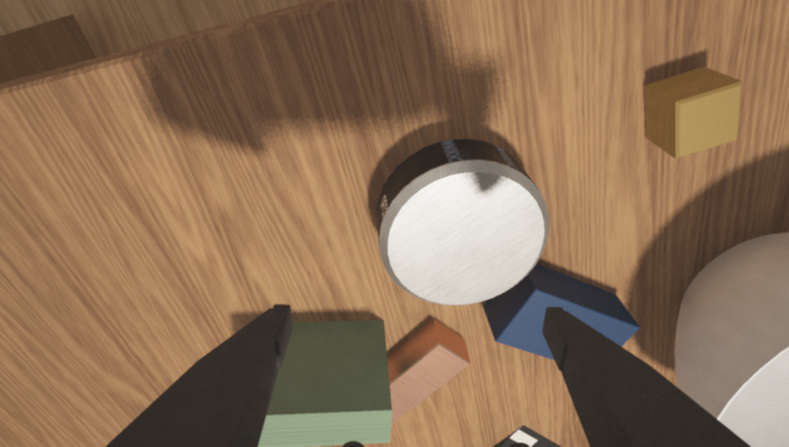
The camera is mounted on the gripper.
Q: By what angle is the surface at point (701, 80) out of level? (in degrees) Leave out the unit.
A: 90
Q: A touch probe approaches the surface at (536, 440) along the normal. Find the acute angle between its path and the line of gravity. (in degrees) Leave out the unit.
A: 8
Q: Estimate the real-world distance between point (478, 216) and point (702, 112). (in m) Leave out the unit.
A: 0.109
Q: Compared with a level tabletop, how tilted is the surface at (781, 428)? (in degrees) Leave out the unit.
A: 67
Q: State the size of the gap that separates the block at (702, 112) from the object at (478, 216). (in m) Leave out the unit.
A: 0.063
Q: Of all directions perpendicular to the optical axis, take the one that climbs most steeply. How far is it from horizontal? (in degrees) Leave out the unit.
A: 32
